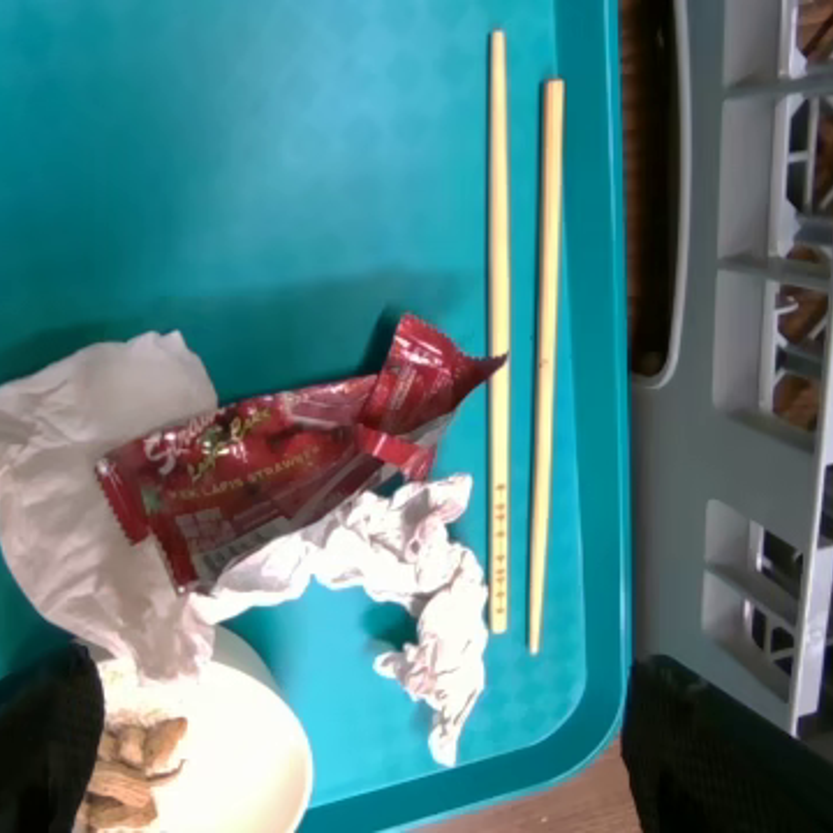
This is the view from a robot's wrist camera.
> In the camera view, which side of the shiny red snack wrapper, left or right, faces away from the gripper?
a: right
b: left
b
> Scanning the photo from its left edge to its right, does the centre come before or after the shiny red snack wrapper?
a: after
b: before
a
